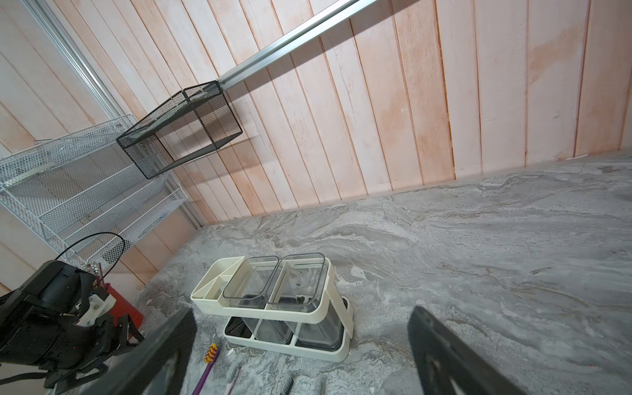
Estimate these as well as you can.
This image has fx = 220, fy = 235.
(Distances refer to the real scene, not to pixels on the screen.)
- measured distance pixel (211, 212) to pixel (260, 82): 578 millimetres
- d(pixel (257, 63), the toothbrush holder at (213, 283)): 446 millimetres
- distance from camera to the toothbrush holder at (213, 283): 370 millimetres
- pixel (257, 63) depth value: 508 millimetres
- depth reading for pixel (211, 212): 944 millimetres
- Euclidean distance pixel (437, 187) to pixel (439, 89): 186 millimetres
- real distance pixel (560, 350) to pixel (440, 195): 282 millimetres
